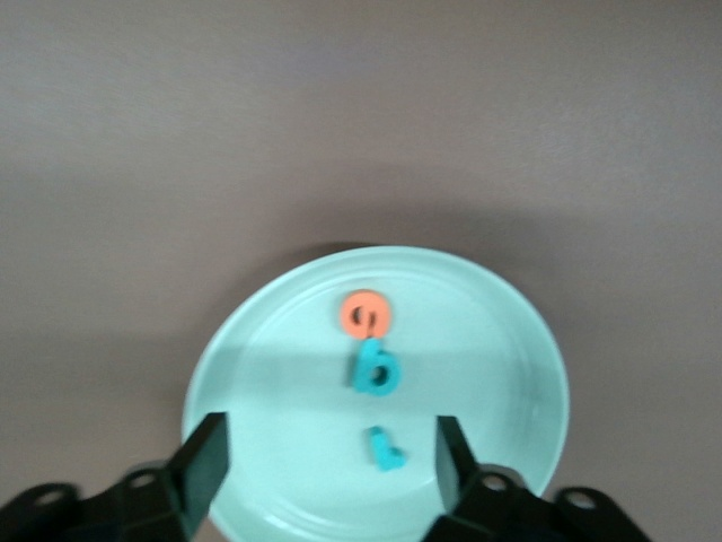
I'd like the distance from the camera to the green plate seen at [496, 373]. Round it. About 24 centimetres from the camera.
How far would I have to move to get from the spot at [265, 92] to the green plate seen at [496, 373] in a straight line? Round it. Around 19 centimetres.
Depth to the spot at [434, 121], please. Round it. About 22 centimetres.
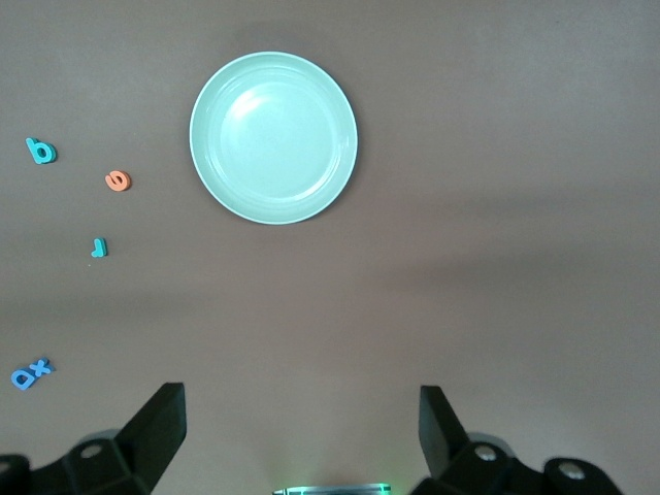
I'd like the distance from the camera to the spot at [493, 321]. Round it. About 57 centimetres from the camera.
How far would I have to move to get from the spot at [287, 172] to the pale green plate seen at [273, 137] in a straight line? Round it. Around 5 centimetres.
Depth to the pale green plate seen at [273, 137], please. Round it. About 49 centimetres.
